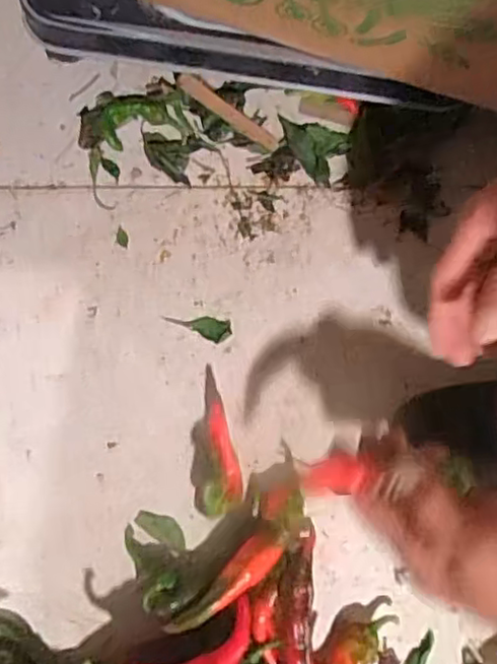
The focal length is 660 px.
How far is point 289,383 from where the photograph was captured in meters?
0.503

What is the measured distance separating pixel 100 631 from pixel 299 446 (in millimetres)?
187

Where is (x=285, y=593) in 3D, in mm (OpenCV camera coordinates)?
(23, 168, 450)

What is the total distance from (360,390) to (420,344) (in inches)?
2.31

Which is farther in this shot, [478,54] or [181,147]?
[181,147]

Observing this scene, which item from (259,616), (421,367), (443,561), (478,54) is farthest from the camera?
(421,367)

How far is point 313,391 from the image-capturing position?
0.503 m

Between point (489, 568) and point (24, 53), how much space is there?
476mm

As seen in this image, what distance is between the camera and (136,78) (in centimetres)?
50.9

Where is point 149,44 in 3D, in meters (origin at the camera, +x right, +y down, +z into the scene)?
(-0.069, -0.200, 0.434)

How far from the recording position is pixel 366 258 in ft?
1.692

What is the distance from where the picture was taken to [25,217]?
1.645 feet

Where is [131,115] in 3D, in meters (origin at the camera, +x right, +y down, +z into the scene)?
(-0.094, -0.174, 0.504)

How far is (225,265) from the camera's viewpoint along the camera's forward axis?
50.9 centimetres

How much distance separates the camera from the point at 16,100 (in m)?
0.504

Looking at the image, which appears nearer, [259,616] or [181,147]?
[259,616]

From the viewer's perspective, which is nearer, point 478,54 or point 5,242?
point 478,54

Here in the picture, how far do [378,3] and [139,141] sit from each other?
22.1 cm

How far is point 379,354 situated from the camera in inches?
20.02

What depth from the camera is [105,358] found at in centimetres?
49.4

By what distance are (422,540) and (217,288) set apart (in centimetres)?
23.9

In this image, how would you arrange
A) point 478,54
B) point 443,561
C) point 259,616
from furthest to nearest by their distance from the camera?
point 259,616, point 478,54, point 443,561

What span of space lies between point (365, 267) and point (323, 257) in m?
0.034
